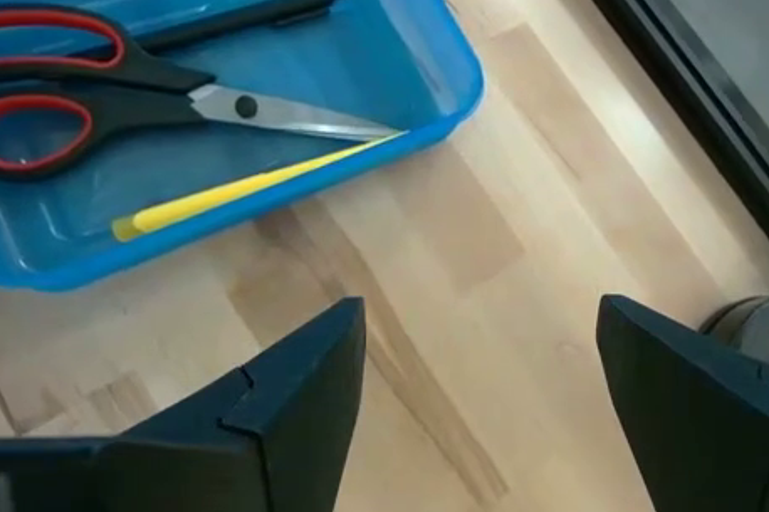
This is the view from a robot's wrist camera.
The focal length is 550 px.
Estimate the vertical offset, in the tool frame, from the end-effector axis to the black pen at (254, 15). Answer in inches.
up by 2.4 in
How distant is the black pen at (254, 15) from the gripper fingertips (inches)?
~8.8 in
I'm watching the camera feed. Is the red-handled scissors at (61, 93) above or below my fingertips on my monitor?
above
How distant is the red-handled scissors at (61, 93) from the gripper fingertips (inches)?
~8.4 in
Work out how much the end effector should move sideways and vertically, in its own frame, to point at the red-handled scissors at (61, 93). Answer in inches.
left by 6.5 in and up by 1.2 in
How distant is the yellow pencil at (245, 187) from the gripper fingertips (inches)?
~5.9 in
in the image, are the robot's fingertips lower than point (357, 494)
no
